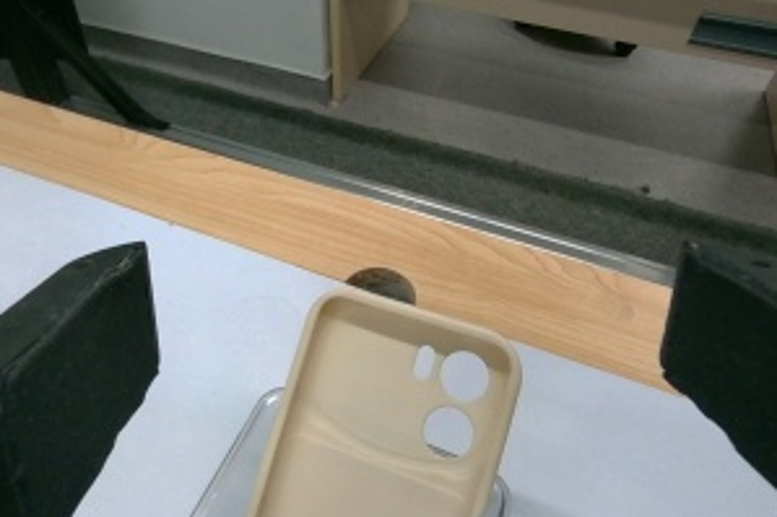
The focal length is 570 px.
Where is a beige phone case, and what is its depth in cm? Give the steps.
Position in the image: (359, 481)
Edges: (282, 408), (493, 471)
Apparent span = √((493 - 282)² + (471 - 408)²) = 220 px
Physical span ≈ 8.0 cm
Distance from the camera = focal length × physical span / apparent span = 570 × 8.0 / 220 = 20.7 cm
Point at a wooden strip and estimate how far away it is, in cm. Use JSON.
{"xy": [570, 307], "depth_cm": 36.6}
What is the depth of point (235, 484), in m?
0.236
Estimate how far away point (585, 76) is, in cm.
172.8
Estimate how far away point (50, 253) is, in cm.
36.8
